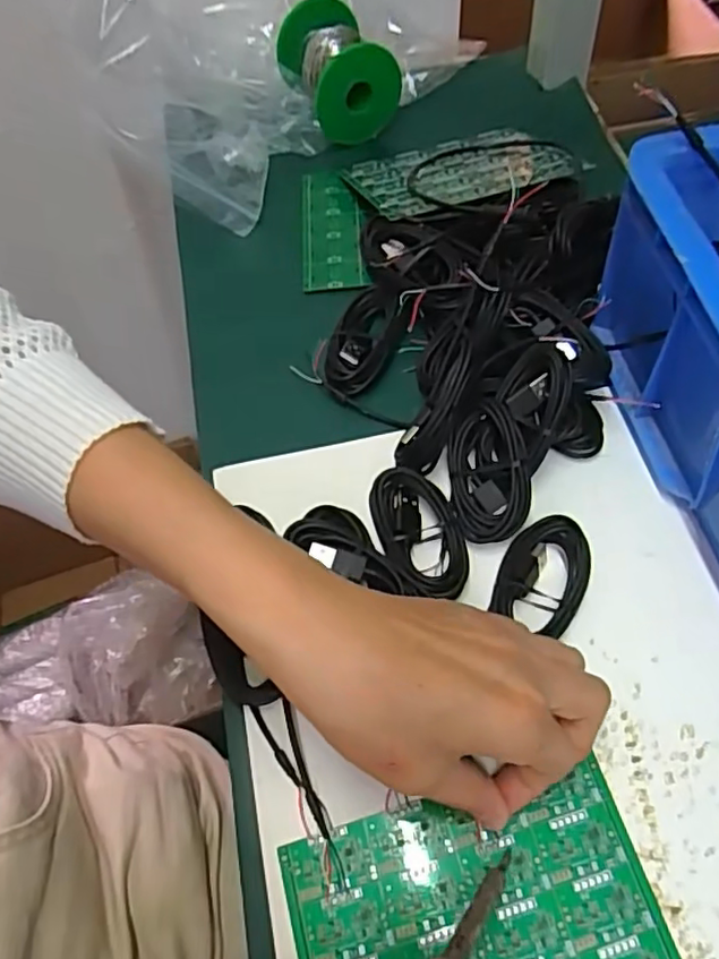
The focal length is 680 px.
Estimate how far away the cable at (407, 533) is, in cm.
35.4
